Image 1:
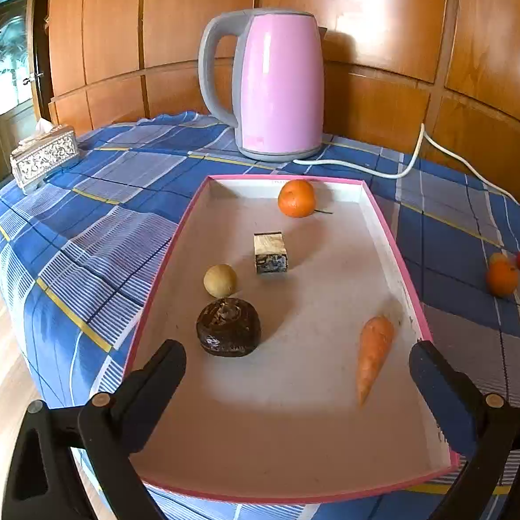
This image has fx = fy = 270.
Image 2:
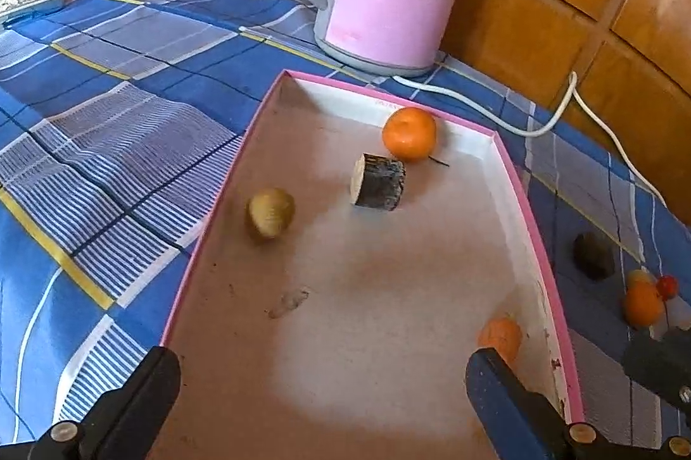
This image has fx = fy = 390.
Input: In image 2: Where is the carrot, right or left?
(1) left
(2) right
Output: 2
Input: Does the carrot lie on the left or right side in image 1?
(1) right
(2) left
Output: 1
